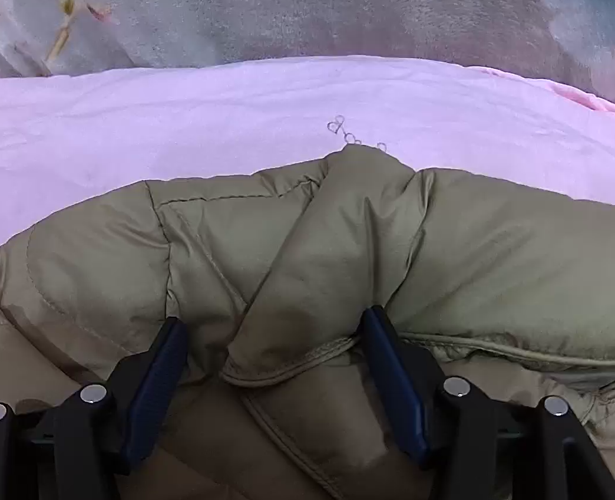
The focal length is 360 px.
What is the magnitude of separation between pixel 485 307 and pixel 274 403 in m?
0.07

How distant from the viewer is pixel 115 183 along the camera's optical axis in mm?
162

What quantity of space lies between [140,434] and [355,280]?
2.77 inches

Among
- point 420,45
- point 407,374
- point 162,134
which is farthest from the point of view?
point 420,45

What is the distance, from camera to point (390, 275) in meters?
0.11

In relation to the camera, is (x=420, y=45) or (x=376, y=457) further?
(x=420, y=45)

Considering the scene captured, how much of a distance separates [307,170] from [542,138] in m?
0.13

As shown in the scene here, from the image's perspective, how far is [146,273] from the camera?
0.11 m

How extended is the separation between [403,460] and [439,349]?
36mm

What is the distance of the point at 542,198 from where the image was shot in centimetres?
10.1

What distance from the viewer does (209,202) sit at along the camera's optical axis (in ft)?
0.40

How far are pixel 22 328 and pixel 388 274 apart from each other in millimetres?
126

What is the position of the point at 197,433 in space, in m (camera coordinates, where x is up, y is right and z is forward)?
(-0.057, -0.032, 0.099)

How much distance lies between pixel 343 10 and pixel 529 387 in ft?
0.72

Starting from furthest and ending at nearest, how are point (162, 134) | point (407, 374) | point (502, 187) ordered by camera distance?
1. point (162, 134)
2. point (502, 187)
3. point (407, 374)

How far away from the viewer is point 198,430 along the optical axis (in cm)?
9.9

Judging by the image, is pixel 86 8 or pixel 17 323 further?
pixel 86 8

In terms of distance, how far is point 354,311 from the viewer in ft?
0.35

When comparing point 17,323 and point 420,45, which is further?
point 420,45

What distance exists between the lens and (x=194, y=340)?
0.368 feet

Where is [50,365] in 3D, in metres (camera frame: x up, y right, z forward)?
(-0.039, -0.081, 0.091)

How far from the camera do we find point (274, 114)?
169 mm

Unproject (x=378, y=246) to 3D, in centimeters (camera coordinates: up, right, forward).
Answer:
(0.1, 2.1, 10.5)
